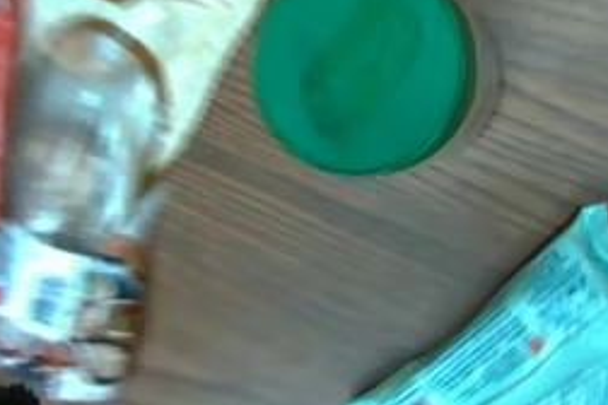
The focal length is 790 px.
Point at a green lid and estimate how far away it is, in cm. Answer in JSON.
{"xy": [363, 63], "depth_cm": 22.3}
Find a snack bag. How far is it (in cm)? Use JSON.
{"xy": [551, 389], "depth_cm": 27.7}
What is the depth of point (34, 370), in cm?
33.4
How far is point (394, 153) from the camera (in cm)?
22.5
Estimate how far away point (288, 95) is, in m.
0.228
